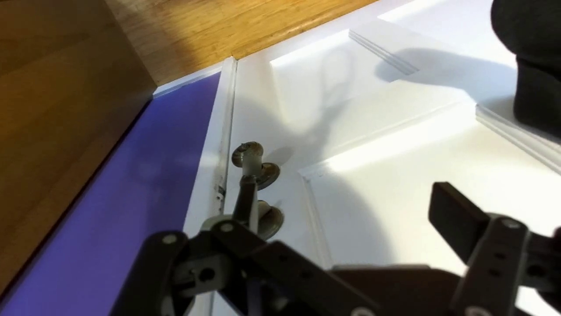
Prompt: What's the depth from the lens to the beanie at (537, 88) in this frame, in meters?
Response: 0.368 m.

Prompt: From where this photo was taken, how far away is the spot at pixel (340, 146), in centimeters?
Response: 52.3 cm.

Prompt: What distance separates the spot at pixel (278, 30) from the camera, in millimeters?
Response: 1302 mm.

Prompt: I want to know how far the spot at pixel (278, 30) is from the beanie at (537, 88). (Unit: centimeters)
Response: 107.9 cm.

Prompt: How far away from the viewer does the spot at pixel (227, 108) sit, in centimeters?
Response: 84.5 cm.

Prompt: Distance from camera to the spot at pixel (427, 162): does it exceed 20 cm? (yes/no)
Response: Yes.

